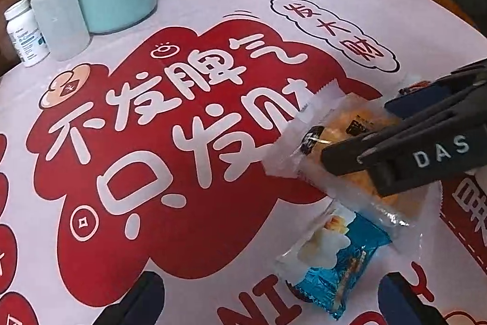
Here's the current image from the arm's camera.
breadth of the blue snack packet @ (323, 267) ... 4 centimetres
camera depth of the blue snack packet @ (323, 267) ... 16 centimetres
